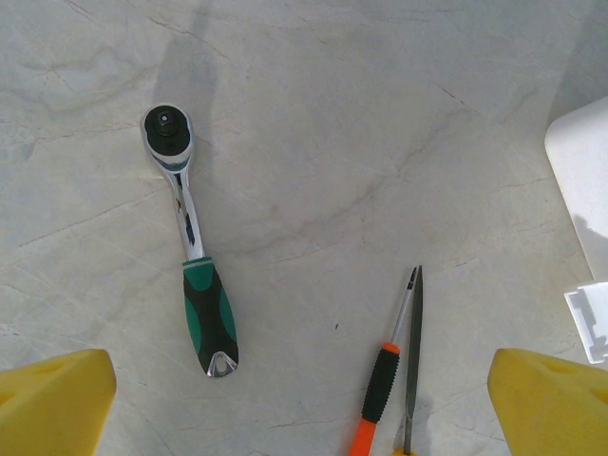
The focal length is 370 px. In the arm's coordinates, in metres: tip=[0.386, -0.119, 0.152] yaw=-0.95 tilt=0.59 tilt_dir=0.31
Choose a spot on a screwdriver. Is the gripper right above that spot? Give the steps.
Screwdriver: at (387, 361)
Where the gripper would land: (256, 311)
Offset right in the picture ≈ 0.077 m
Offset up in the picture ≈ -0.032 m
Picture right, in the arm's axes = (cos(yaw), sin(yaw)) = (cos(-0.95), sin(-0.95)) = (0.582, -0.813)
Picture up, in the arm's axes = (-sin(yaw), cos(yaw)) = (0.813, 0.582)
Move = offset right · picture right + offset up · picture up = 0.077 · (0.582, -0.813) + (-0.032) · (0.813, 0.582) = (0.019, -0.081) m
New position = tip + move = (0.386, -0.119) + (0.019, -0.081) = (0.405, -0.200) m
Length of the move = √(0.019² + (-0.081)²) = 0.083 m
Lined up (within 0.02 m)? 0.083 ≥ 0.02, so no
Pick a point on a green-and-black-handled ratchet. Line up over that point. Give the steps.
Green-and-black-handled ratchet: at (167, 133)
Where the gripper would land: (256, 311)
Offset right in the picture ≈ -0.049 m
Offset up in the picture ≈ 0.098 m
Picture right, in the arm's axes = (cos(yaw), sin(yaw)) = (cos(-0.95), sin(-0.95)) = (0.582, -0.813)
Picture up, in the arm's axes = (-sin(yaw), cos(yaw)) = (0.813, 0.582)
Move = offset right · picture right + offset up · picture up = -0.049 · (0.582, -0.813) + 0.098 · (0.813, 0.582) = (0.051, 0.097) m
New position = tip + move = (0.386, -0.119) + (0.051, 0.097) = (0.437, -0.022) m
Length of the move = √(0.051² + 0.097²) = 0.110 m
Lined up to begin with (within 0.02 m)? 0.110 ≥ 0.02, so no
